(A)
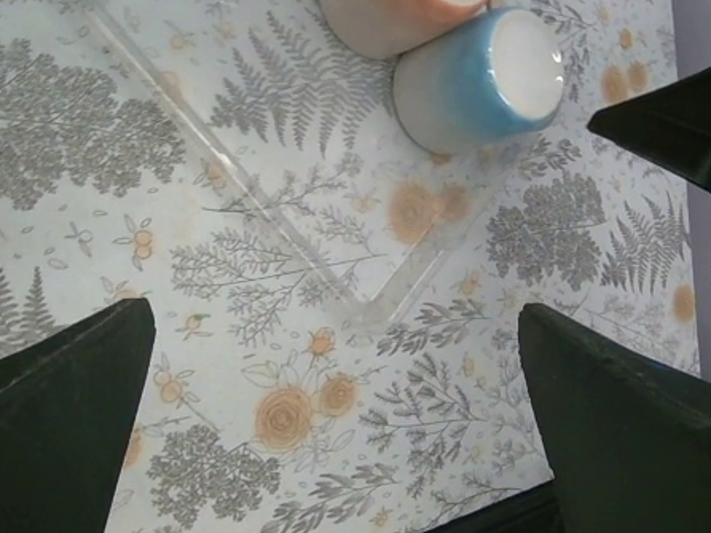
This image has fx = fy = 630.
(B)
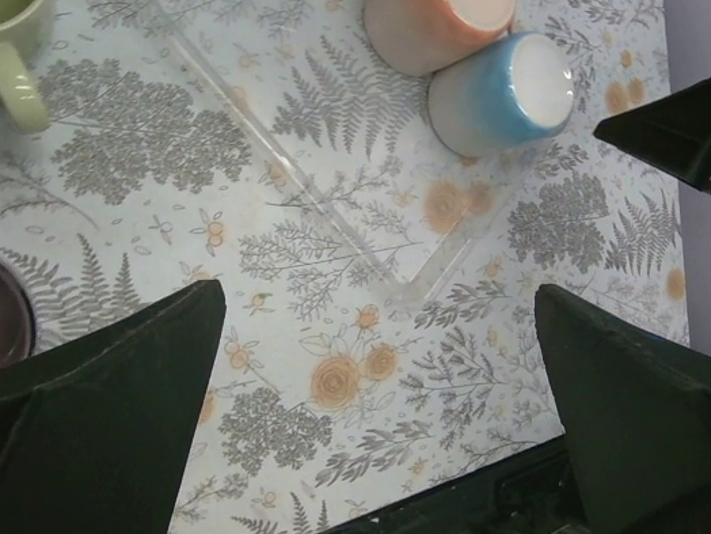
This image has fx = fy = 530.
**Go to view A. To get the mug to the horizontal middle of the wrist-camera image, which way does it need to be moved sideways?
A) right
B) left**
B) left

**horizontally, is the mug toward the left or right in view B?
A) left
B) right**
B) right

